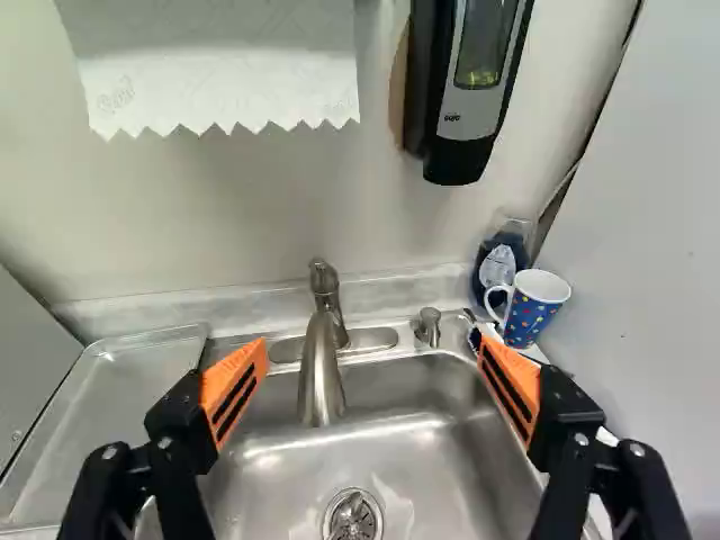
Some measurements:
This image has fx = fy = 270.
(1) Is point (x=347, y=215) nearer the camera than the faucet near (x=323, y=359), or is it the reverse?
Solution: The faucet near (x=323, y=359)
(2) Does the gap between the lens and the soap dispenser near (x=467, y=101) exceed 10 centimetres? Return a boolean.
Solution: True
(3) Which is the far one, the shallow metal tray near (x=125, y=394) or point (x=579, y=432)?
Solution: The shallow metal tray near (x=125, y=394)
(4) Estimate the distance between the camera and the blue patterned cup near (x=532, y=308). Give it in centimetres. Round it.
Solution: 45 centimetres
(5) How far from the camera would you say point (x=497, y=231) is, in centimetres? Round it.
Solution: 50 centimetres
